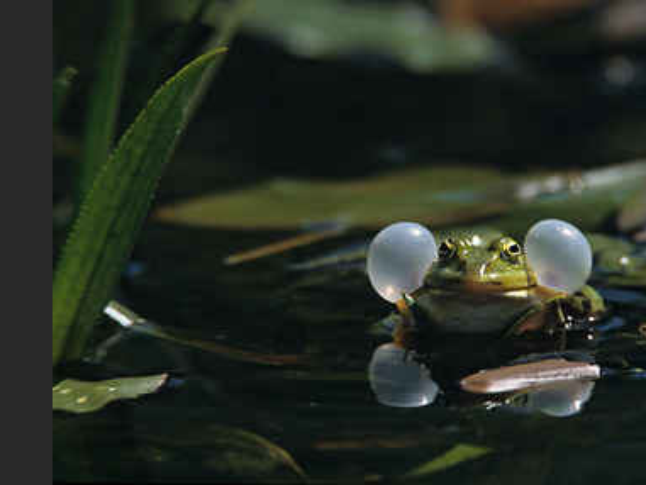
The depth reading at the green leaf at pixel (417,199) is 47.1 cm.
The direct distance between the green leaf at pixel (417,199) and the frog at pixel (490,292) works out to 15.3 cm.
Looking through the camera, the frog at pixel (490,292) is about 32.1 cm away.
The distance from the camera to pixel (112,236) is 30.6 cm.
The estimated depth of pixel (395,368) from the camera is 32.2 cm.
